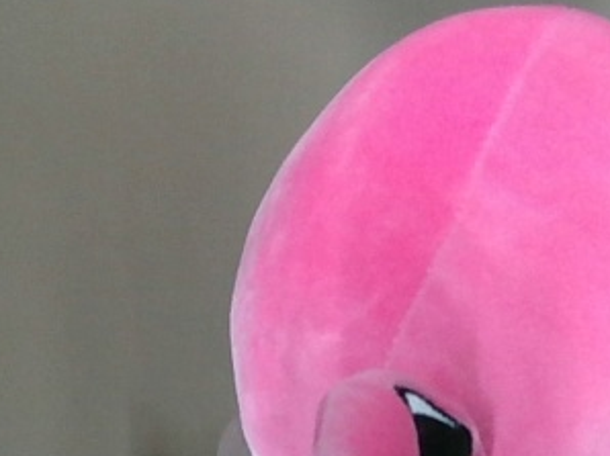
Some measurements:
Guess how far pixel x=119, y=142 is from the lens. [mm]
538 millimeters
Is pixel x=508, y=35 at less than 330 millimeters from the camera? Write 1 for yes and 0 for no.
1
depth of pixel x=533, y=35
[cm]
19.8 centimeters
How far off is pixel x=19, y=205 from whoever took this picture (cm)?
56.9 centimeters
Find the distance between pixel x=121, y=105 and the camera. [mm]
529 millimeters
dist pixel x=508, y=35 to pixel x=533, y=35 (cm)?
0.6 centimeters
